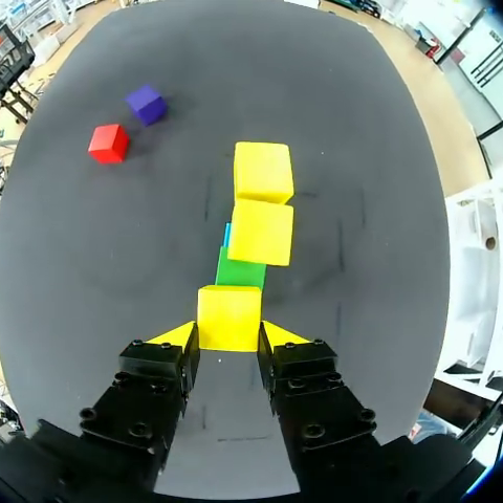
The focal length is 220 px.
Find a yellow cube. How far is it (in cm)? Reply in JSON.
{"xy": [230, 318], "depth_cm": 9.5}
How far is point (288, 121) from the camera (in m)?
0.216
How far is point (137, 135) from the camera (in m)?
0.205
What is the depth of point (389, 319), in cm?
19.5
